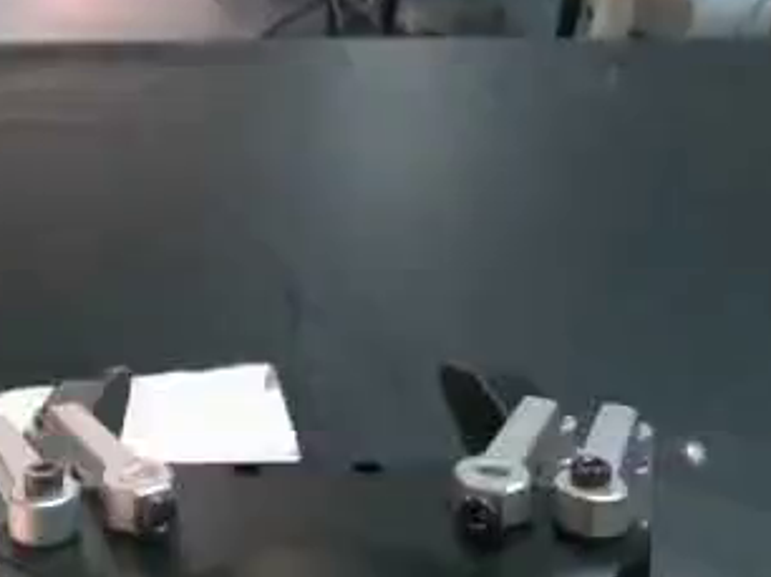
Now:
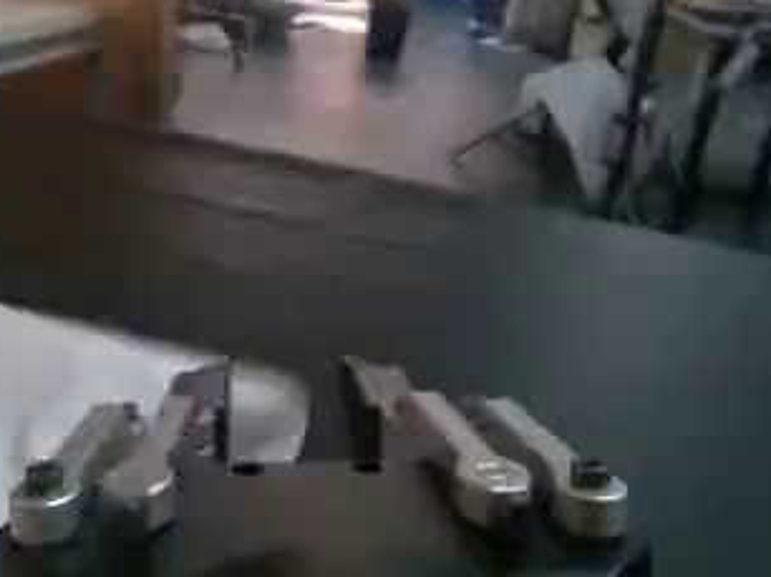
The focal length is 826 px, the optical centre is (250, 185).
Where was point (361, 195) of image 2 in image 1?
out of view
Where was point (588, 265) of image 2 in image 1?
[132, 91]
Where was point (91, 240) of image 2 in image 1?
out of view
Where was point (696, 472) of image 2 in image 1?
[156, 293]
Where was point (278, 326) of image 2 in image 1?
out of view
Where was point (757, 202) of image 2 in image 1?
out of view
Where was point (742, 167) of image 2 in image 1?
out of view
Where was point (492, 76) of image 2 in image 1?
out of view
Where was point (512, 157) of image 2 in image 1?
out of view
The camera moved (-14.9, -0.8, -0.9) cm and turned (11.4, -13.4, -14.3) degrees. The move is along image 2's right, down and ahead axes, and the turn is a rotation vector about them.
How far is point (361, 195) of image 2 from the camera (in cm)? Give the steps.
Match in image 1: out of view, so can't triangulate
Depth: about 54.7 cm
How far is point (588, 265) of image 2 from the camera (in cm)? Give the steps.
Match in image 1: (132, 91)
Lens distortion: small
Without the rotation = (132, 91) rotated by (-11.4, 13.4, 14.3) degrees = (331, 253)
Parallax in x = 331 - 588 = -257 px
Pixels from centre = 331 - 250 = 81 px
Depth = (focal length * move right - pixels from centre * move ahead) / parallax = (826 * (-14.9) - 81 * (-0.9)) / (-257) = (-12307.4 - (-72.9)) / (-257) = -12234.5 / (-257) = 47.6 cm
